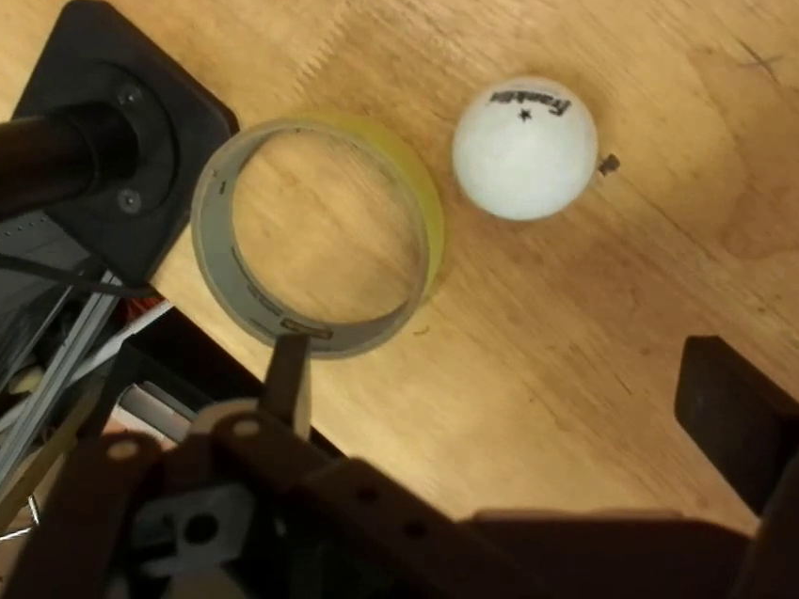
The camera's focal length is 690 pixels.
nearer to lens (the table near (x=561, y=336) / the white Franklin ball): the white Franklin ball
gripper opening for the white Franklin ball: 39 millimetres
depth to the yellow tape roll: 219 millimetres
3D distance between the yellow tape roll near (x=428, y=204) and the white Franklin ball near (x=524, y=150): 46 millimetres
